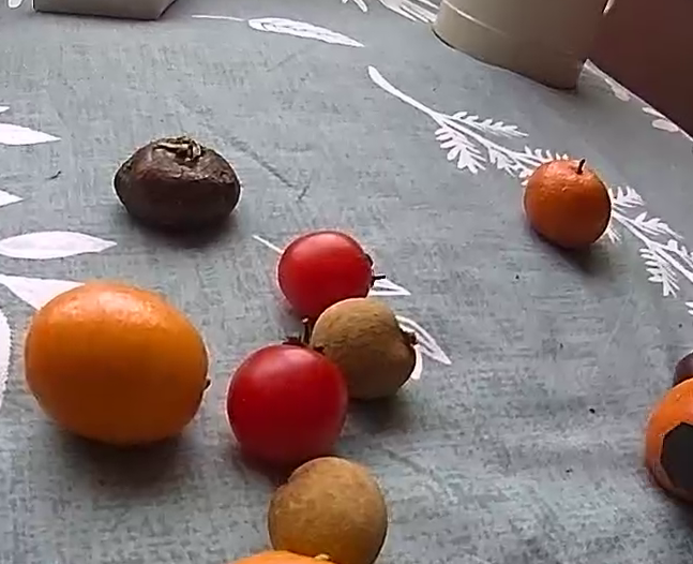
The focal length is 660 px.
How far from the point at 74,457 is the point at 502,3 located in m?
0.45

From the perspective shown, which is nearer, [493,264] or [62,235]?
[62,235]

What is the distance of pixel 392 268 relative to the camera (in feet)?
0.76

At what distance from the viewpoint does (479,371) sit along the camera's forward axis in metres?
0.20

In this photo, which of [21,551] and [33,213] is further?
[33,213]

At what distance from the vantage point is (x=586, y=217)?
0.27 m

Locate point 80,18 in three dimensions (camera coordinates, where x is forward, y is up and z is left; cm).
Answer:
(38.5, 18.1, 16.3)

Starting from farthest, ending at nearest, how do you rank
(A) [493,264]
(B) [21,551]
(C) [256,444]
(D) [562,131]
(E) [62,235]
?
(D) [562,131]
(A) [493,264]
(E) [62,235]
(C) [256,444]
(B) [21,551]

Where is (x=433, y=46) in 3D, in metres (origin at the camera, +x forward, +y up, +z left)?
(0.461, 0.174, -0.066)

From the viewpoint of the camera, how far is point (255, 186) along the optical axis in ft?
0.84

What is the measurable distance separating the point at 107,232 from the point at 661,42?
921 millimetres

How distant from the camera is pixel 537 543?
151 mm

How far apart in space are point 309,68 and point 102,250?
0.650 feet

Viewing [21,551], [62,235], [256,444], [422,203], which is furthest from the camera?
[422,203]

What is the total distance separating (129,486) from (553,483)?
11.4 cm

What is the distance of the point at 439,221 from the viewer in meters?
0.27

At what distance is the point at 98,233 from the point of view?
214mm

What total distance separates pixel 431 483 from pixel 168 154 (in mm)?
141

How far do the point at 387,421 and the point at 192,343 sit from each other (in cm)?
6.0

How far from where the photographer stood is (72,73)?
304 mm

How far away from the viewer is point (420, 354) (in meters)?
0.20

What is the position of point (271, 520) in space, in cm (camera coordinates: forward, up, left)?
(12.4, -4.7, 1.5)

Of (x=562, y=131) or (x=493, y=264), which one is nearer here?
(x=493, y=264)
